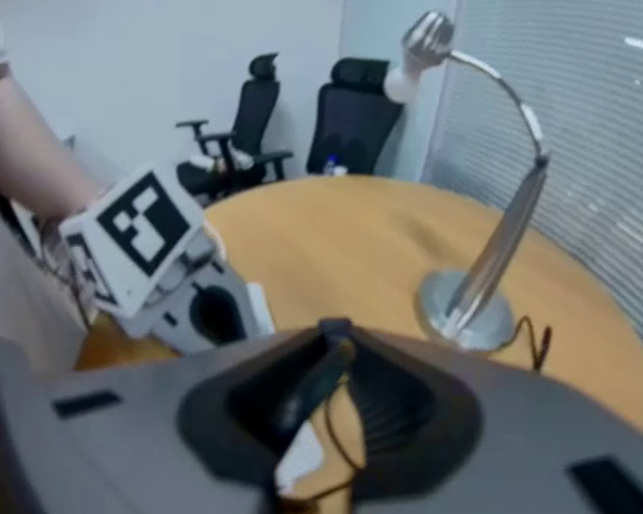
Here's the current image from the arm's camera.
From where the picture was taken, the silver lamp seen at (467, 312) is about 11.0 inches away.
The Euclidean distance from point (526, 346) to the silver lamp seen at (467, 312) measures 5.0 inches.
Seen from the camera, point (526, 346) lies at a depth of 10.8 inches.
